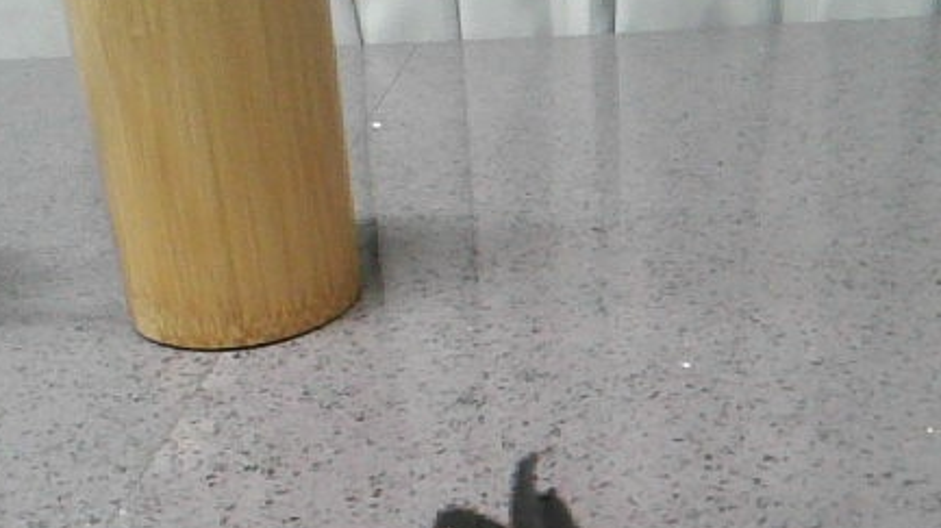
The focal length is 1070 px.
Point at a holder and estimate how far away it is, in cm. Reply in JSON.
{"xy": [211, 122], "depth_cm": 31.8}
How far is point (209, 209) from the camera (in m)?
0.328
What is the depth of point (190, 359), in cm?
34.5
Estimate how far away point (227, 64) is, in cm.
31.3
